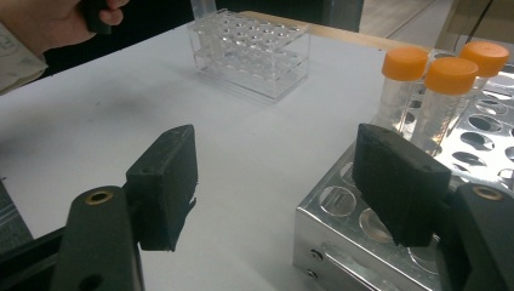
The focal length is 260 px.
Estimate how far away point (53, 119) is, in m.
0.346
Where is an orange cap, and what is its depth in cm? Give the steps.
Pixel: (405, 58)
Edges: (404, 47), (404, 80)
Span in the image = 80 - 47 = 33 px
Real span ~ 1.9 cm
Depth = focal length * real span / span in the image = 260 * 1.9 / 33 = 15.0 cm
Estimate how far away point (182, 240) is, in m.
0.211
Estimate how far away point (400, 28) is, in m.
2.241
